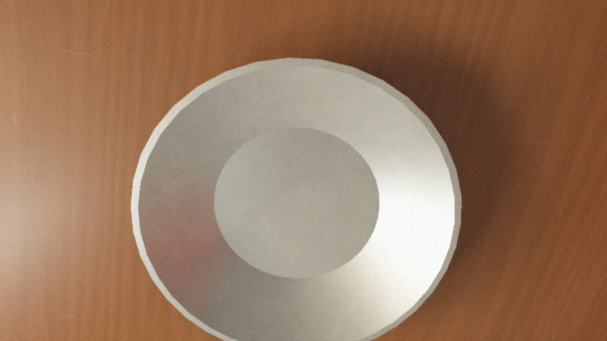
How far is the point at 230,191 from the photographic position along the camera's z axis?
0.641ft

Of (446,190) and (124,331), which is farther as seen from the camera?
(124,331)

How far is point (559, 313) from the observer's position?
0.734 ft

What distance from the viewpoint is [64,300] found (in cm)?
22.1

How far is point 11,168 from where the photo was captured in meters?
0.196

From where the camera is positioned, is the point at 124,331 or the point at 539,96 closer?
the point at 539,96

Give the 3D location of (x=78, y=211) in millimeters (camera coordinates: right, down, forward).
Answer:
(-112, 21, 203)

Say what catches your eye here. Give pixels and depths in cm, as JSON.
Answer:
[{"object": "plate", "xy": [296, 204], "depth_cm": 19.7}]

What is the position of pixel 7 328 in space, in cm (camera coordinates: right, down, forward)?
(-16.5, 8.8, 22.8)

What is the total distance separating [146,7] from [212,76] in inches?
1.51

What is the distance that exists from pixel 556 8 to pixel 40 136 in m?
0.235

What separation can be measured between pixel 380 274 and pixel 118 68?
155 mm

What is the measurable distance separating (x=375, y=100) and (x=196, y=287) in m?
0.121

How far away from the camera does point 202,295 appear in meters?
0.199

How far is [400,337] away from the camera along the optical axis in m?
0.230

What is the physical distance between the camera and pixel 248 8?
0.171m

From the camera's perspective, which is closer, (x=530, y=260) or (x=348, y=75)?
(x=348, y=75)

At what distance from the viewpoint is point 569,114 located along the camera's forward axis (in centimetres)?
18.6
